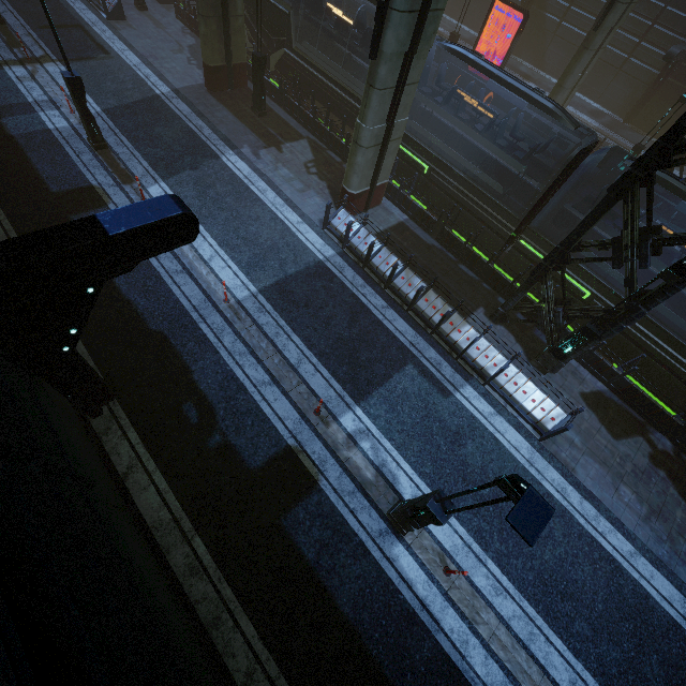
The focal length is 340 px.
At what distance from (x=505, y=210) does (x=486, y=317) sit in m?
4.33

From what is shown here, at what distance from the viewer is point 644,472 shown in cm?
1082

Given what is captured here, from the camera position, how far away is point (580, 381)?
40.2 feet

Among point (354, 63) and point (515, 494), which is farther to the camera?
point (354, 63)

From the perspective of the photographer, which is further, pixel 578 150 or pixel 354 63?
pixel 354 63

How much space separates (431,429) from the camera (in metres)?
10.2

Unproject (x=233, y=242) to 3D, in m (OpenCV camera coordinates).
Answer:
(-4.00, -3.65, 12.49)

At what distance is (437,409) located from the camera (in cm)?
1055

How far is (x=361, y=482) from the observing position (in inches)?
354

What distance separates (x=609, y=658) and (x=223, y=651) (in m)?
8.78

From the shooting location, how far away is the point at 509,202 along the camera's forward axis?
49.2 feet

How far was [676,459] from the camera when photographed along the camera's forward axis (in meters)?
11.3

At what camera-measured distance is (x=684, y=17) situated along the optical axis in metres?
22.6

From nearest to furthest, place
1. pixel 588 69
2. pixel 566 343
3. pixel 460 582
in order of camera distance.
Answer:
pixel 460 582 < pixel 566 343 < pixel 588 69

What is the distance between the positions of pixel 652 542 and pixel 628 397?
4.57 m

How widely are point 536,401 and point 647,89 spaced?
98.0 feet

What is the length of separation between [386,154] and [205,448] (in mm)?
11858

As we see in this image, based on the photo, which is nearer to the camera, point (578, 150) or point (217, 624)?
point (217, 624)

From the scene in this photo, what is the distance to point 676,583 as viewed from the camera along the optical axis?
9219mm

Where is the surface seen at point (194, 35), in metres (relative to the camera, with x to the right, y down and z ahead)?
(-8.83, -18.26, 20.39)

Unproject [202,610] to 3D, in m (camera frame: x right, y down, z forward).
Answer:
(-2.91, 5.52, 7.08)

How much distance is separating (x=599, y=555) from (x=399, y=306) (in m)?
9.16

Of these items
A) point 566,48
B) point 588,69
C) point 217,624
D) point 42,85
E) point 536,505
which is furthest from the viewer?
point 566,48
